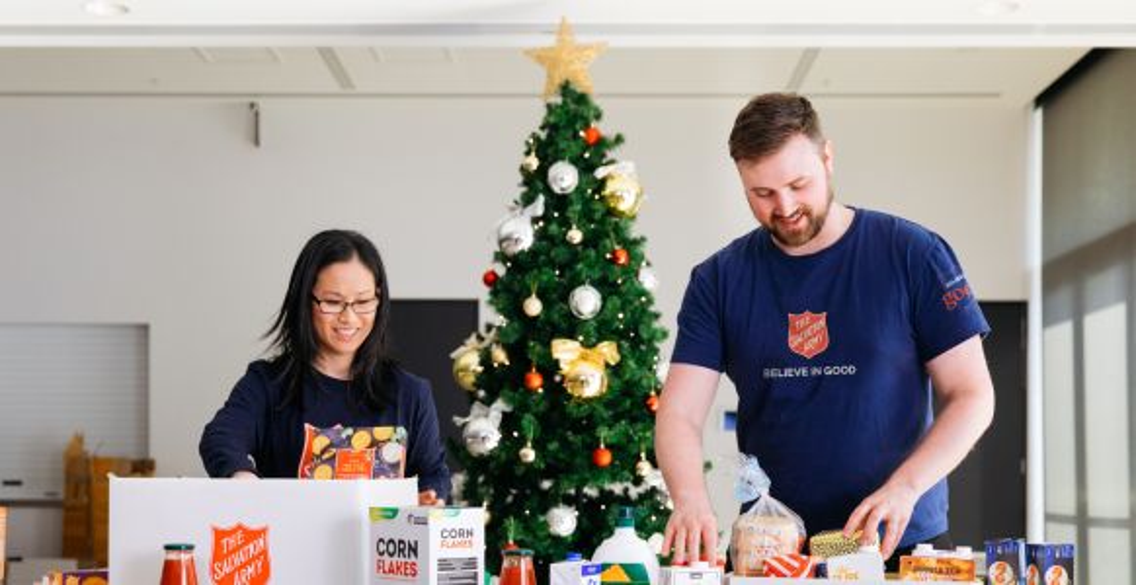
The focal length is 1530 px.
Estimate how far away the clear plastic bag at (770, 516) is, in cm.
206.2
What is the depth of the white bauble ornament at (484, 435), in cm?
532.0
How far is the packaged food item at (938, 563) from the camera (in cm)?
187.1
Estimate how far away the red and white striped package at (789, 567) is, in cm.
187.5
